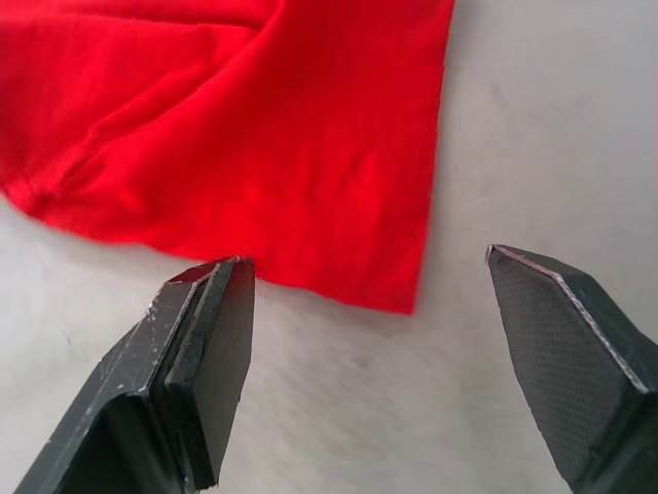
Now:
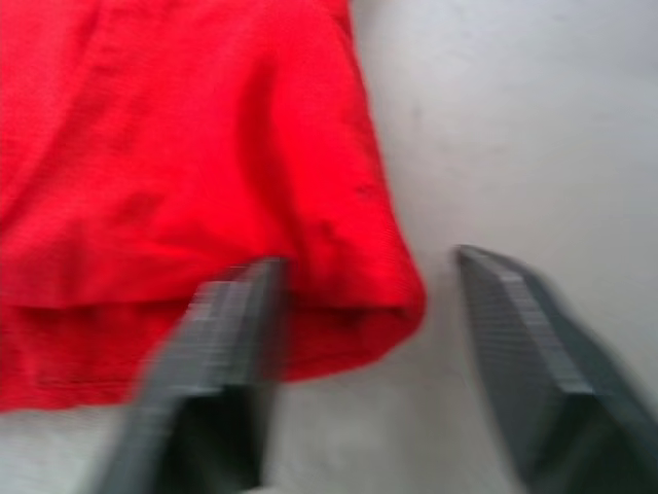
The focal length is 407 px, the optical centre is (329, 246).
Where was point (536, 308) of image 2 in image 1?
on the gripper
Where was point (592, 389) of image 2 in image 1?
on the gripper
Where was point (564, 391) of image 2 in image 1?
on the gripper
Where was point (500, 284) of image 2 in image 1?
on the gripper
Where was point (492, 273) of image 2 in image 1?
on the gripper
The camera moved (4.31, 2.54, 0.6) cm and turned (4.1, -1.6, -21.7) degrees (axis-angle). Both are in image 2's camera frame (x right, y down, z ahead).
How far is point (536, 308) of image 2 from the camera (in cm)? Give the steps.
In image 1: it moves with the camera, so can't triangulate
Depth ≈ 6.9 cm
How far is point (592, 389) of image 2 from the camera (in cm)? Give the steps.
In image 1: it moves with the camera, so can't triangulate
Depth ≈ 5.8 cm
